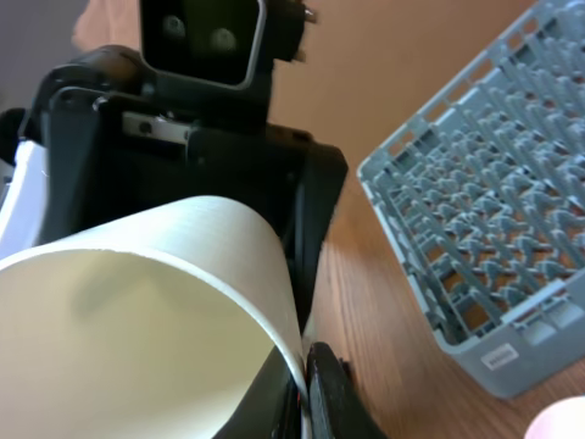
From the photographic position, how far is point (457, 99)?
2.448 ft

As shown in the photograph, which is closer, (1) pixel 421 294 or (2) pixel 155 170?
(2) pixel 155 170

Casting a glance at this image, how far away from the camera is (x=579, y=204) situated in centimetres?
48.4

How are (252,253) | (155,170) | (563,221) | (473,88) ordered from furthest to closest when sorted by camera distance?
(473,88) → (563,221) → (155,170) → (252,253)

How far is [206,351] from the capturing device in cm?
13.7

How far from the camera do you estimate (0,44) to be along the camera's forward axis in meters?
2.436

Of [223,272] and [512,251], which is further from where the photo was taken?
[512,251]

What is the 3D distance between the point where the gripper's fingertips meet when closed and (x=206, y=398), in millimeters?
49

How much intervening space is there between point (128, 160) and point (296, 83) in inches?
27.11

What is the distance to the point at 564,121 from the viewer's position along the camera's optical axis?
0.571 meters

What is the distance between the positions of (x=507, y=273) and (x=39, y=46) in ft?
9.489

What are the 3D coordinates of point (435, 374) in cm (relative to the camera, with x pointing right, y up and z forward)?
(19.0, -20.5, 51.7)

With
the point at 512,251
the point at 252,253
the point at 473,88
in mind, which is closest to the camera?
the point at 252,253

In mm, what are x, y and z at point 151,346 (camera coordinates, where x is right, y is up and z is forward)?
(-46, -42, 130)

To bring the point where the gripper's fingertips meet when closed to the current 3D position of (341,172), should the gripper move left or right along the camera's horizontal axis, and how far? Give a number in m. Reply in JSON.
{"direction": "right", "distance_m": 0.019}

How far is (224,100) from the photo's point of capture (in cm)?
16.9

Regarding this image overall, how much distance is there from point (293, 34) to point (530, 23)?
0.723 metres

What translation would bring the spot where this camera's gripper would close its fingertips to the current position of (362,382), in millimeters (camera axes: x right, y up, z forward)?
(106, -215, 508)

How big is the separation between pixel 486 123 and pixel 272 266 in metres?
0.711

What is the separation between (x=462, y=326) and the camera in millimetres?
510

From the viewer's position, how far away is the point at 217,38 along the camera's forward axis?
0.498 feet

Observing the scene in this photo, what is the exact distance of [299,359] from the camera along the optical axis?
8.0 cm

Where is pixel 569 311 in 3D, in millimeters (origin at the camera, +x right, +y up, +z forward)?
(268, -89, 372)

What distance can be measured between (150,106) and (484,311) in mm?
483

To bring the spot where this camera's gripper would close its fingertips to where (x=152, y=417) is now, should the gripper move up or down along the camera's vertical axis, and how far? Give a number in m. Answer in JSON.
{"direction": "down", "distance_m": 0.024}
